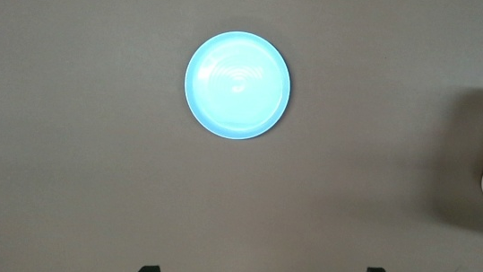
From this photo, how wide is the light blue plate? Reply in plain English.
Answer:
Maybe 0.185m.
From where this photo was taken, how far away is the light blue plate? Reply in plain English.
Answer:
It's about 0.614m away.
